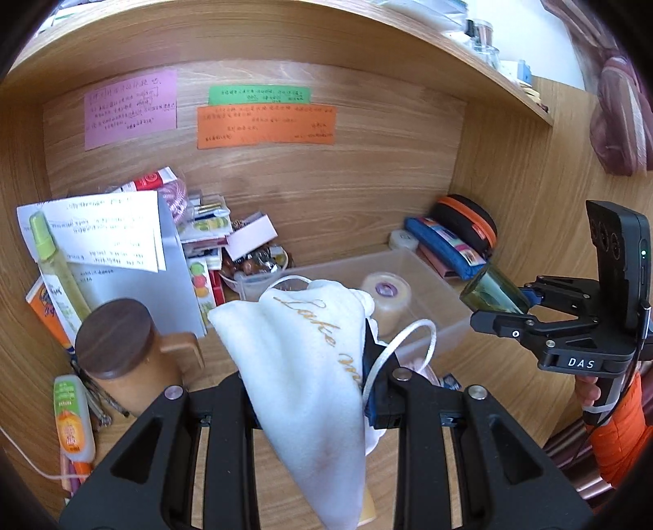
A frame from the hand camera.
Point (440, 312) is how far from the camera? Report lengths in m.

0.328

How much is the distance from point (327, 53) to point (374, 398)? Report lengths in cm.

35.1

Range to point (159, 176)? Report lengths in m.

0.238

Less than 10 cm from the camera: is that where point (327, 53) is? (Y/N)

N.

